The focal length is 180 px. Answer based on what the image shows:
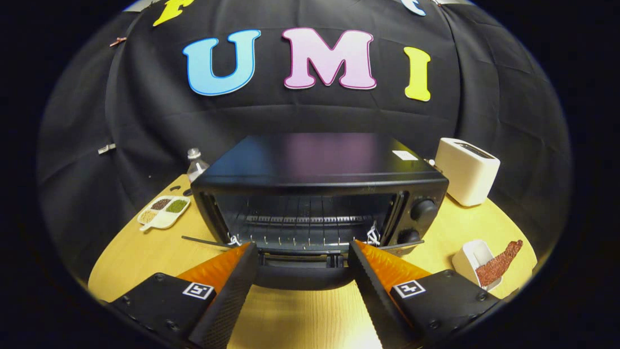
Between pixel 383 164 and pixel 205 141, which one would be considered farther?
pixel 205 141

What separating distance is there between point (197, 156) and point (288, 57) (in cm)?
52.5

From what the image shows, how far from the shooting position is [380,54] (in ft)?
1.84

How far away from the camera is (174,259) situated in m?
0.26

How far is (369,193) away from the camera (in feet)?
0.62

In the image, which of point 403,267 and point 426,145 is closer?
point 403,267

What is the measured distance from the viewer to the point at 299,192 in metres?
0.19

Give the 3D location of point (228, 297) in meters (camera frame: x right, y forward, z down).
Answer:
(-0.040, 0.066, 0.071)

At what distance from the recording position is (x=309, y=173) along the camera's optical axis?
0.688 ft

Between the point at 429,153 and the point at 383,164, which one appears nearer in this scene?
the point at 383,164

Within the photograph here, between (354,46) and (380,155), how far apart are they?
2.029ft

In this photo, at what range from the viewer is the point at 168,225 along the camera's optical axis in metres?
0.34

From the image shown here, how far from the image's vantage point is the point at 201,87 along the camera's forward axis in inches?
21.08

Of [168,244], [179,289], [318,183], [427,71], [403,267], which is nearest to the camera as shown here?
[179,289]

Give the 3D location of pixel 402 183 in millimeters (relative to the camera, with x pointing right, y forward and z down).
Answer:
(103, 187, 11)

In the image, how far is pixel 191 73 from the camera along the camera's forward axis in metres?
0.50

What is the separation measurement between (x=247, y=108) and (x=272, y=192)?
55.5 cm

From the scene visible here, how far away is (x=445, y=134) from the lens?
2.514ft

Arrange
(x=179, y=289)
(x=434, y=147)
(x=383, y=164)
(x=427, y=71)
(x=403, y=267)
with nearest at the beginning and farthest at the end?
(x=179, y=289) → (x=403, y=267) → (x=383, y=164) → (x=427, y=71) → (x=434, y=147)

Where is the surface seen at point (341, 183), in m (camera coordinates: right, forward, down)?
(0.032, 0.187, 0.010)

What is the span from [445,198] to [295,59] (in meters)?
0.74

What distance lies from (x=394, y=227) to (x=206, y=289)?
23.4cm

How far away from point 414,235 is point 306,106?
598 mm
